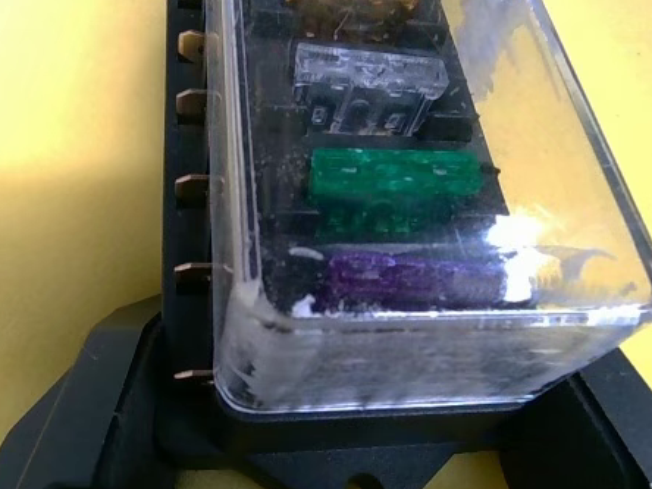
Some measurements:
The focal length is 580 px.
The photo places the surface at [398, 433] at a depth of 76 millimeters.
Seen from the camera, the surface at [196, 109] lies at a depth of 93 millimeters.
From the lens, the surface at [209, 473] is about 83 millimeters away.
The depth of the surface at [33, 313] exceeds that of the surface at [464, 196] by 23 millimeters.
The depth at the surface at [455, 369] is 65 millimeters.
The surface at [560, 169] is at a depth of 70 millimeters.
